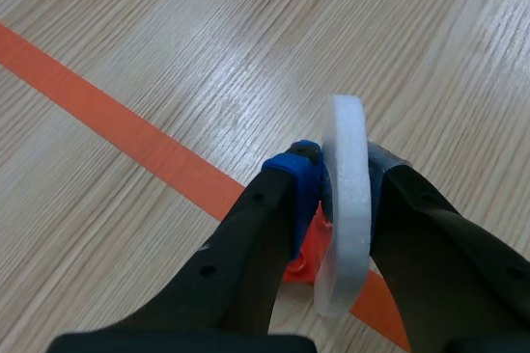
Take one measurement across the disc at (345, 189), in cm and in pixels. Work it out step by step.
Actual size ≈ 7.6 cm
Edge pixels: (339, 315), (351, 95)
Apparent size = √((351 − 339)² + (315 − 95)²) = 220 px
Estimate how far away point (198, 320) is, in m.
0.069
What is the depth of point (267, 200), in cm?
11.1
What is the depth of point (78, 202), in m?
0.190
